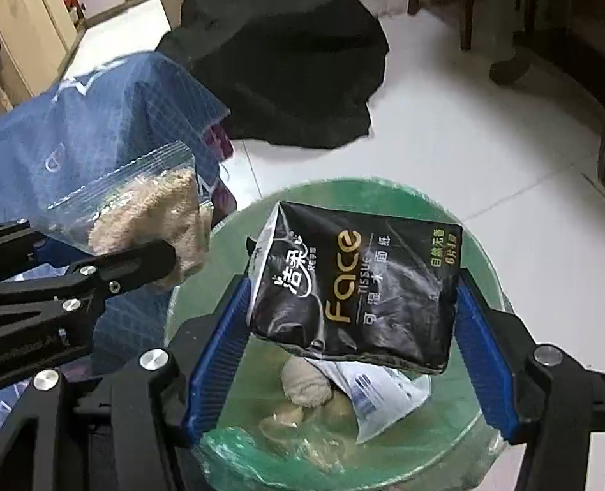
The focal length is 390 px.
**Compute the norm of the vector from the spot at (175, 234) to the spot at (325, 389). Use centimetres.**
About 23.9 centimetres.

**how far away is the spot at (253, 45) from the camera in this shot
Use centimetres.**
About 101.6 centimetres.

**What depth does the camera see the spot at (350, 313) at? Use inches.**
About 4.3 inches.

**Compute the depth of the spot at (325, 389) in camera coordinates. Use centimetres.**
About 35.3 centimetres.

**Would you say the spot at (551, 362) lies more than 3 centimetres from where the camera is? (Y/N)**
Y.

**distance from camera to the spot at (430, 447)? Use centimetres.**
About 20.1 centimetres.

